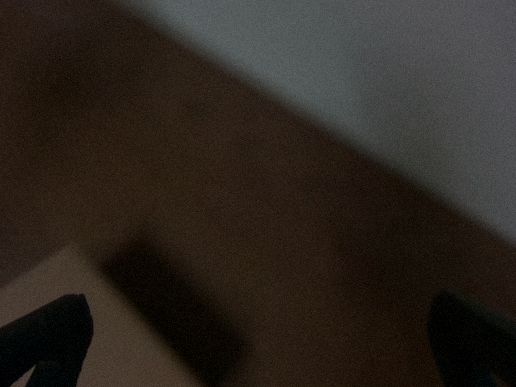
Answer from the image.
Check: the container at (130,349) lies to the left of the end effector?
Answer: Yes.
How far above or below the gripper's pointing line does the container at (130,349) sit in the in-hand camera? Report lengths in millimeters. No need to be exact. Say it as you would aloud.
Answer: Down: one hundred sixty-eight millimetres.
